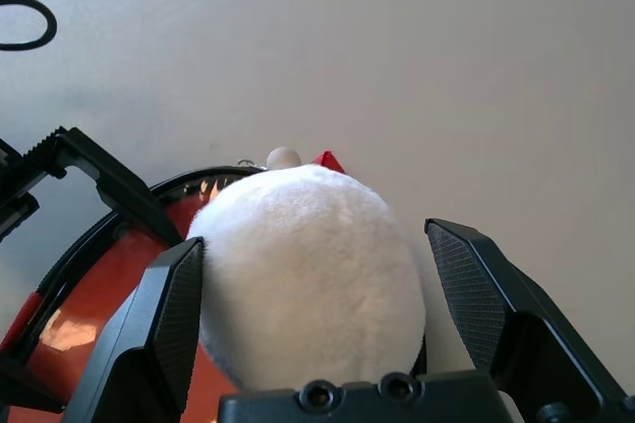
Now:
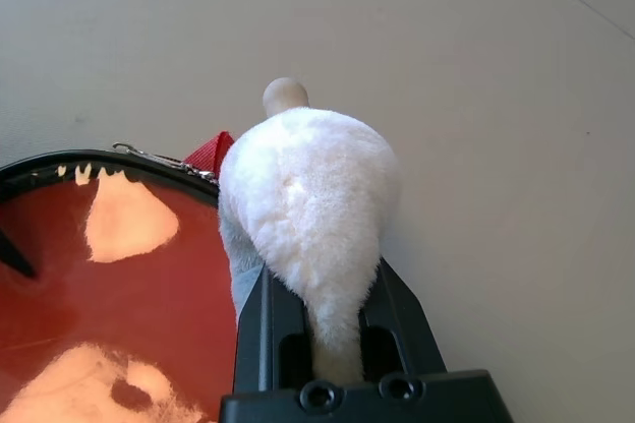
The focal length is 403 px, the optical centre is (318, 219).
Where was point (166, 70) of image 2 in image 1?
[290, 108]
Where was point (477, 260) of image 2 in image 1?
[578, 274]
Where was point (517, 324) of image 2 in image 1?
[625, 339]
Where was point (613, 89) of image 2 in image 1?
out of view
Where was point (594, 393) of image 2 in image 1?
out of view
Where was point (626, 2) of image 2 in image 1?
out of view
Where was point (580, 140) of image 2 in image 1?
out of view
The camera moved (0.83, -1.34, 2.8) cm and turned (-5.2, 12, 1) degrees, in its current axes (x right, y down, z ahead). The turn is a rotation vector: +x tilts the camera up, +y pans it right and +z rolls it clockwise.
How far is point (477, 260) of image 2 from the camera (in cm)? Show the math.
Same point in image 1: (578, 274)
Lens distortion: small
With the camera's turn undone = (578, 274) rotated by (5.2, -12, -1) degrees = (470, 230)
Parallax in y = 230 − 260 = -30 px
Pixels from centre = 230 − 219 = 11 px
Depth = (focal length × move down − pixels from centre × move ahead) ÷ parallax = (403 × (-1.34) − 11 × 2.8) ÷ (-30) = (-540.02 − 30.8) ÷ (-30) = -570.82 ÷ (-30) = 19.0 cm
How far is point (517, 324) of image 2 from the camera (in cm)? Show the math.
Same point in image 1: (625, 339)
Lens distortion: small
With the camera's turn undone = (625, 339) rotated by (5.2, -12, -1) degrees = (505, 284)
Parallax in y = 284 − 324 = -40 px
Pixels from centre = 284 − 219 = 65 px
Depth = (focal length × move down − pixels from centre × move ahead) ÷ parallax = (403 × (-1.34) − 65 × 2.8) ÷ (-40) = (-540.02 − 182) ÷ (-40) = -722.02 ÷ (-40) = 18.1 cm
